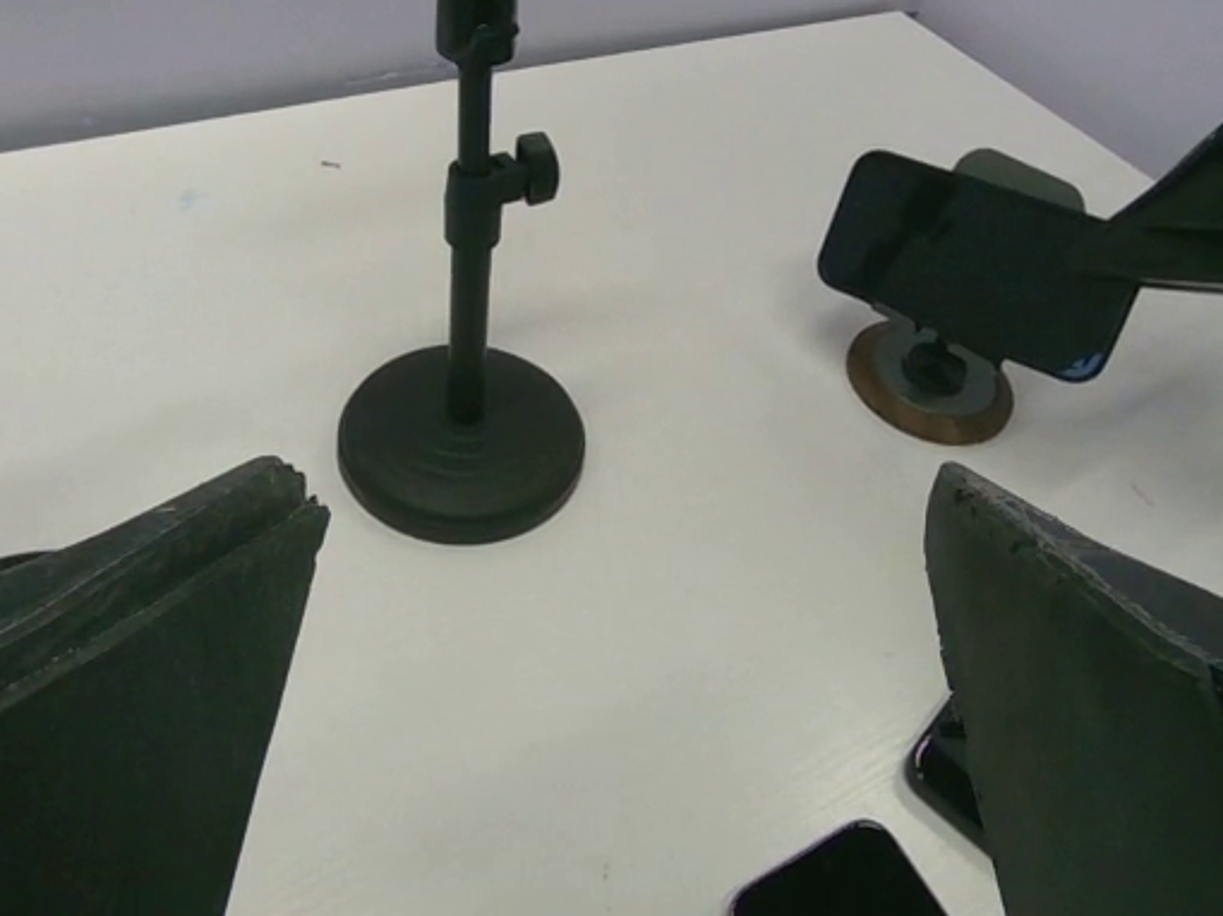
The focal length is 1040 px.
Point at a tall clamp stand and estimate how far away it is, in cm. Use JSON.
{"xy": [459, 432], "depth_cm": 46.8}
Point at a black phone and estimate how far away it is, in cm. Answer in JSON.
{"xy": [953, 248], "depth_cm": 50.2}
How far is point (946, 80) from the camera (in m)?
0.870
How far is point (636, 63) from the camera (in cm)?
79.4
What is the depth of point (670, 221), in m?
0.650
